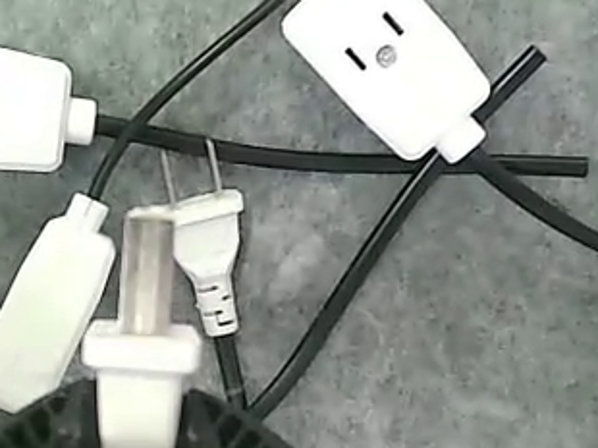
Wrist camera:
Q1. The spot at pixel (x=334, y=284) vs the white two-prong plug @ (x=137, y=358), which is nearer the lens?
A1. the white two-prong plug @ (x=137, y=358)

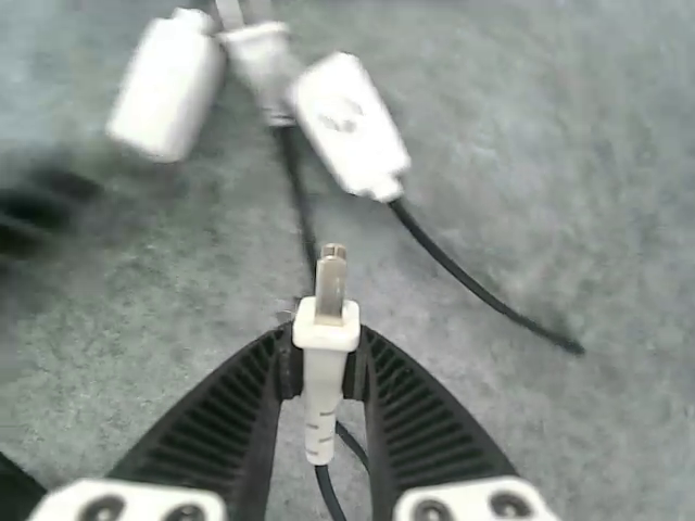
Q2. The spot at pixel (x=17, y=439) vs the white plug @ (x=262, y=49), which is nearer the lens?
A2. the white plug @ (x=262, y=49)

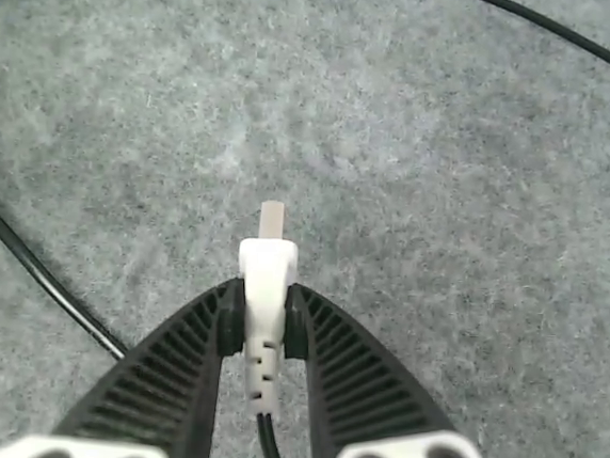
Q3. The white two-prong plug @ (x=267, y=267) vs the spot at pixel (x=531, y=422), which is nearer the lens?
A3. the white two-prong plug @ (x=267, y=267)

